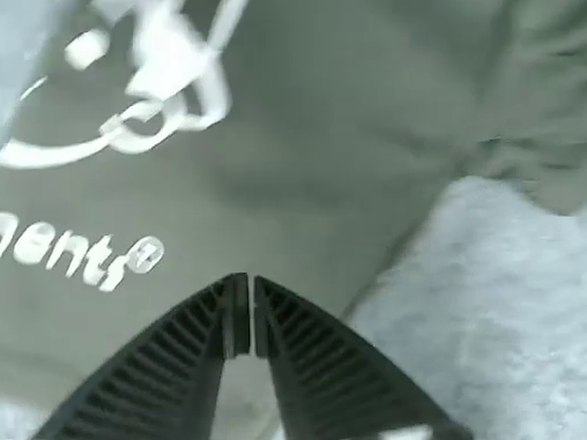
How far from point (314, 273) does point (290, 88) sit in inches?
3.13

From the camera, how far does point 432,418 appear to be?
8.5cm

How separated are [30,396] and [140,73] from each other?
0.17 metres

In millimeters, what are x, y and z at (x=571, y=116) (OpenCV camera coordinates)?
(106, -40, 202)

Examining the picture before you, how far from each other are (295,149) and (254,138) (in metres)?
0.02

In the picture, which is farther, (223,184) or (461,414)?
(461,414)

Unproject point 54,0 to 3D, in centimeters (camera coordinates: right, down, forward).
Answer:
(-8.8, -8.1, 18.9)

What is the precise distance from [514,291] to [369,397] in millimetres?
160

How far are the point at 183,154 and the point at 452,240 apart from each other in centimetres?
11.7

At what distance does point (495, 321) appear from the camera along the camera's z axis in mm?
234

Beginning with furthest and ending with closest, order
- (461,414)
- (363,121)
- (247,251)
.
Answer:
1. (461,414)
2. (247,251)
3. (363,121)

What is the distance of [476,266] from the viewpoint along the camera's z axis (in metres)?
0.23

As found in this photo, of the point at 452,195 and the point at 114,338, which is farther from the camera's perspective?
the point at 114,338

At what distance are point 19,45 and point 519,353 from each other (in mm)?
245

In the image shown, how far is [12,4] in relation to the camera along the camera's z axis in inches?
7.44

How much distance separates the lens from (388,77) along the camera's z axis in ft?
0.65

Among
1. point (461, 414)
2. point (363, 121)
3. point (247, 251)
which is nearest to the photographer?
point (363, 121)

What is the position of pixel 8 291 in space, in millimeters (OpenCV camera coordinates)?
(-127, 32, 231)

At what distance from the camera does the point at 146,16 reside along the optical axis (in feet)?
0.62

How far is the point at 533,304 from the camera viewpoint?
0.23 m

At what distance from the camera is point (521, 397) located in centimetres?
24.8

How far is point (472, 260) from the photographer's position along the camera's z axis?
0.22m

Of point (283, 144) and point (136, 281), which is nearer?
point (283, 144)
